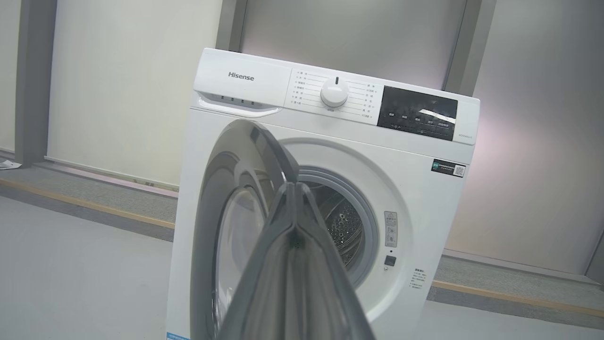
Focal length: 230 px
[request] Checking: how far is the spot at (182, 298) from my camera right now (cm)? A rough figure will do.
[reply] About 57cm
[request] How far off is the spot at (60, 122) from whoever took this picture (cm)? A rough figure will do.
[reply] About 150cm
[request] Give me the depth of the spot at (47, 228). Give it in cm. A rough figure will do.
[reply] About 116cm
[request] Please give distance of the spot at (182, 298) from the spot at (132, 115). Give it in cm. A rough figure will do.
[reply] About 130cm
